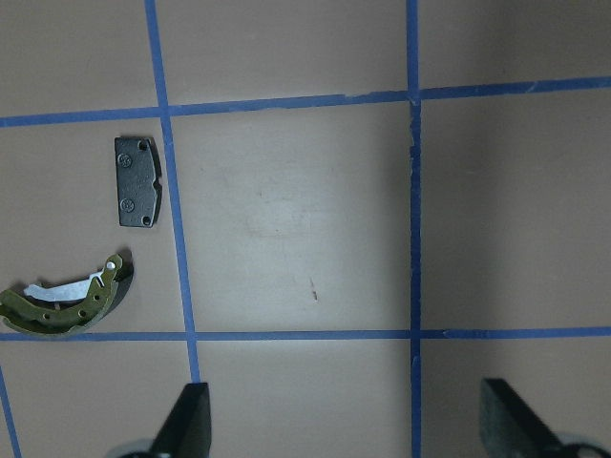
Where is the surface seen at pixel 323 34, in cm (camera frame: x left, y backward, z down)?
(-1.4, -40.1, -17.8)

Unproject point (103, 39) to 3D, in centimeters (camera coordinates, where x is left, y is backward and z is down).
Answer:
(19.4, -42.0, -18.2)

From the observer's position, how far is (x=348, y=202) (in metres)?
0.434

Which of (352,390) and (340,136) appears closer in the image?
(340,136)

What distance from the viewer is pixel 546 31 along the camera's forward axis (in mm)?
383

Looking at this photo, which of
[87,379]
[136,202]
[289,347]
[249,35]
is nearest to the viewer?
[249,35]

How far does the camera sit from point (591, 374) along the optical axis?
17.75 inches

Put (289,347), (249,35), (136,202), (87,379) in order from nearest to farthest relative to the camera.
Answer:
(249,35) < (136,202) < (289,347) < (87,379)

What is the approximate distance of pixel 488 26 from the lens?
0.387 m

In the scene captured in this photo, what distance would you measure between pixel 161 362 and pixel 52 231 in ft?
0.600

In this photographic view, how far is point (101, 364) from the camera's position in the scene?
0.502 metres

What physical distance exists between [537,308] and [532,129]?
6.93 inches

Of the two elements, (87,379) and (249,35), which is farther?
(87,379)

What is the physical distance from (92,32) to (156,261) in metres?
0.231

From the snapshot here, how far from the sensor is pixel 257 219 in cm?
44.6

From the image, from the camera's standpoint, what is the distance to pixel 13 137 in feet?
1.478

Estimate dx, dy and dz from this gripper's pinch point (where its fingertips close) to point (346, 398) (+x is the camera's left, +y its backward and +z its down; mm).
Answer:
(-29, -322, 125)

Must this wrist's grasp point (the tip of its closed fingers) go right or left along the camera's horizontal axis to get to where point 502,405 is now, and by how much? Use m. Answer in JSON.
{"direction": "right", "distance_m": 0.044}

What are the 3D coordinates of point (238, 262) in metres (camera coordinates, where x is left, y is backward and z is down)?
(0.072, -0.459, 0.033)

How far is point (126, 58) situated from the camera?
42.2 centimetres

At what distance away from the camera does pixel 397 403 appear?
478 millimetres

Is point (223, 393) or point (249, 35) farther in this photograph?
point (223, 393)

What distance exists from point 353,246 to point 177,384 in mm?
255

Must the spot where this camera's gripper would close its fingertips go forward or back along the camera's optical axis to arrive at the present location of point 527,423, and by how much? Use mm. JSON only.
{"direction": "back", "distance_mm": 45}

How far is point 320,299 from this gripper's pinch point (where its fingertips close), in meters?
0.300

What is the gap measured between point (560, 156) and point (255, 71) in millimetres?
293

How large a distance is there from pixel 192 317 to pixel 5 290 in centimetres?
20.3
